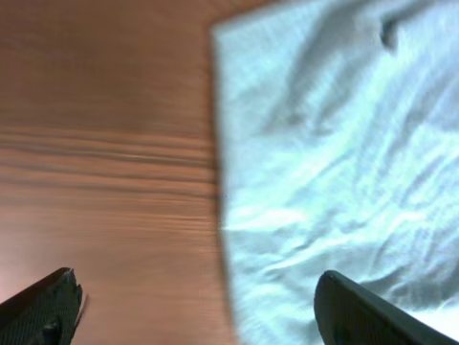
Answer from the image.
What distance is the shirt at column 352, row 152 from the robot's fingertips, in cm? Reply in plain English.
Close to 14.6 cm.

